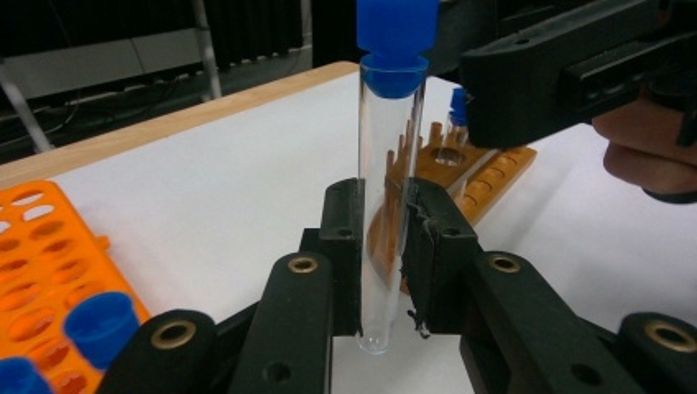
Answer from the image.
### Compared with point (303, 53), is point (234, 232) farther from the camera? Format: JSON
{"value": false}

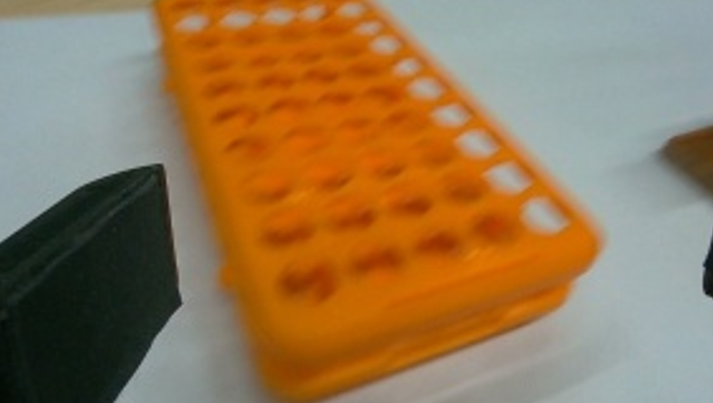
### Compared with point (222, 192), is point (147, 49) farther from the camera? Format: JSON
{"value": true}

